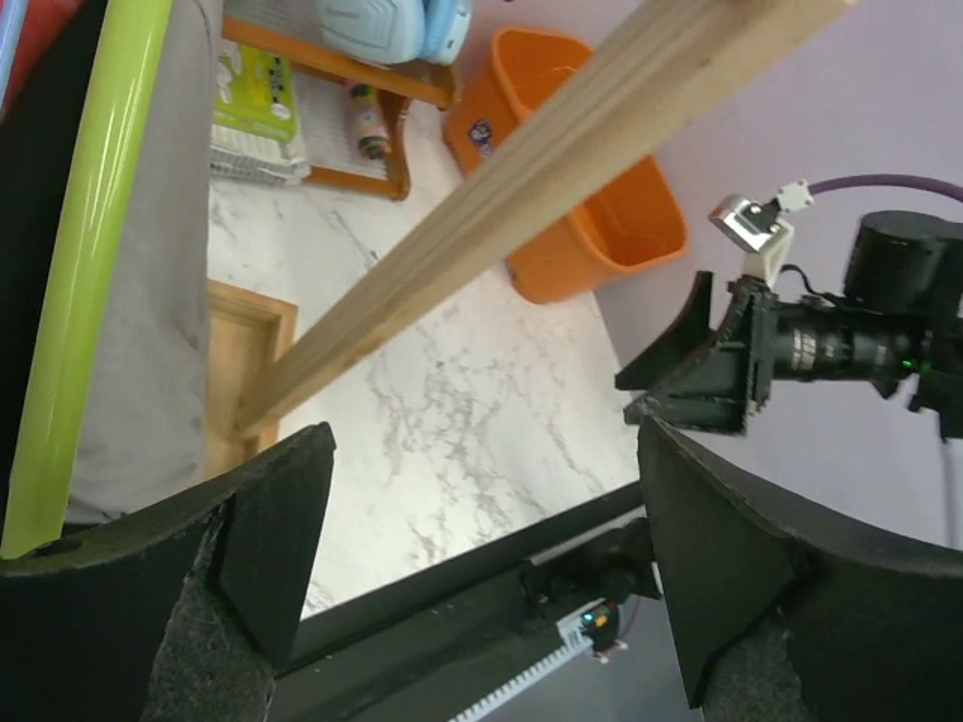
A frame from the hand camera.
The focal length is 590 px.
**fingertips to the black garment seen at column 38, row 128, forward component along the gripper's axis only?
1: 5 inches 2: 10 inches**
1: 5 inches

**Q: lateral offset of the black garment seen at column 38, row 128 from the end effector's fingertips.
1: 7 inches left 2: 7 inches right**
1: 7 inches left

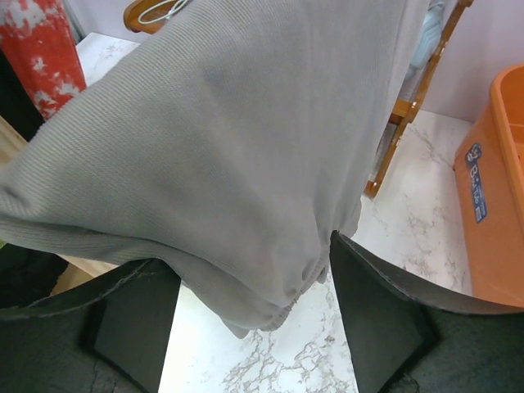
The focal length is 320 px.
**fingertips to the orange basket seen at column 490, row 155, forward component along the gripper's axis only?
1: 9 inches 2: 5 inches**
1: 9 inches

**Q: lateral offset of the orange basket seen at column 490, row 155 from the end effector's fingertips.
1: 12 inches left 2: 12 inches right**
2: 12 inches right

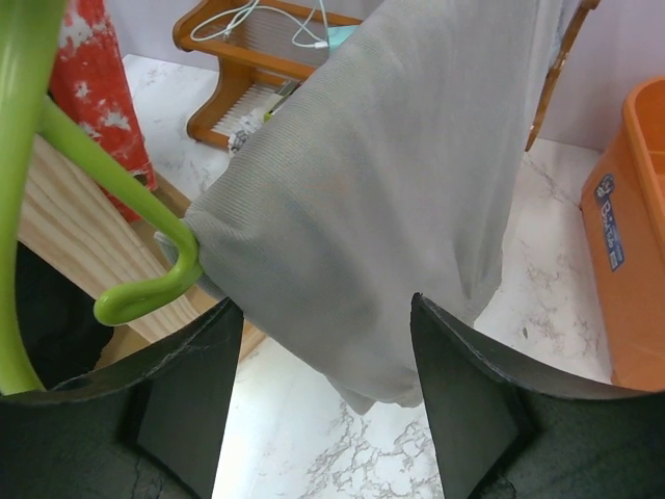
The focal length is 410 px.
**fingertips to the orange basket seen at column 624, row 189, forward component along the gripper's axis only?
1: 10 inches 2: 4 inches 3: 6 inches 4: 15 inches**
1: 10 inches

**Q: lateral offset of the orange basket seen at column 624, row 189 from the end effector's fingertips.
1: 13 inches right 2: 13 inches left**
1: 13 inches right

